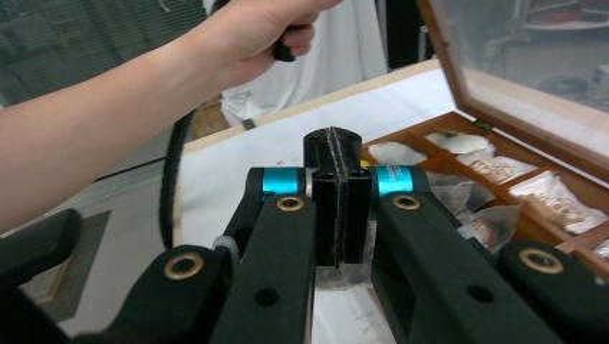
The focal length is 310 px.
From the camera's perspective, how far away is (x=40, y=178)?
0.252 meters

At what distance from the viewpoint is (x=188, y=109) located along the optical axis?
293 mm

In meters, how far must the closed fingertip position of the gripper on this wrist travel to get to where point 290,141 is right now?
0.383

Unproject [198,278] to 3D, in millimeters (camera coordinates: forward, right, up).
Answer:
(56, -19, -19)

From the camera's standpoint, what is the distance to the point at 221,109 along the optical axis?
173.5 centimetres

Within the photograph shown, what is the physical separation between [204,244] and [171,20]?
1.892 metres

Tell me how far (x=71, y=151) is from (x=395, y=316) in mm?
283

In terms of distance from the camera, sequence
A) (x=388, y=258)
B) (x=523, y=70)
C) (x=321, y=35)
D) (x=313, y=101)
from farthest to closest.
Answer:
(x=321, y=35)
(x=313, y=101)
(x=523, y=70)
(x=388, y=258)

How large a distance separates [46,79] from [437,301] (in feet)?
7.659

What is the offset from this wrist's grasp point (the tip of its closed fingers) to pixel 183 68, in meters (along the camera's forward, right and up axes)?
(0.152, -0.112, 0.094)

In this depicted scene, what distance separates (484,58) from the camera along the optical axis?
272 mm

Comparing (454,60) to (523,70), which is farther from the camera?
(454,60)

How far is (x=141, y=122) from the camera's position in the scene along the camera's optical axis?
10.62 inches

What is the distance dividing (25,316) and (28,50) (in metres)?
1.923

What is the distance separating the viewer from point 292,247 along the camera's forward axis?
0.062 m

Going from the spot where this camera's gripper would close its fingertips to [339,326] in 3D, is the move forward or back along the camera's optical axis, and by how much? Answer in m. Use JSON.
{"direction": "forward", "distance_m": 0.134}

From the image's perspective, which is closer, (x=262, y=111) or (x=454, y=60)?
(x=454, y=60)

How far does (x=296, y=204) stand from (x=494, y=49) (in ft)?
0.857

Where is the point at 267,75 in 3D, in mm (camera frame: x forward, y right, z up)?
(1686, -197, 521)

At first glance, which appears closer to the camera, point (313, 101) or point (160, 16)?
point (313, 101)

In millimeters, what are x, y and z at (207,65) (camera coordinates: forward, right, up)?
(270, -84, 92)

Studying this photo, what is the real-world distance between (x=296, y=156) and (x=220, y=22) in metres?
0.230

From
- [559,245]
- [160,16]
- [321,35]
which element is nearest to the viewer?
[559,245]

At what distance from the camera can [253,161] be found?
0.467 m

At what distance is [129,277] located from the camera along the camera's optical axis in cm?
118.6

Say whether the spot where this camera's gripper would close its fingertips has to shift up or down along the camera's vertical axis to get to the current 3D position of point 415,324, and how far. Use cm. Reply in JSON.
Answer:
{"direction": "down", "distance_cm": 2.4}

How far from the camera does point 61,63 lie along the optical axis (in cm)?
175.3
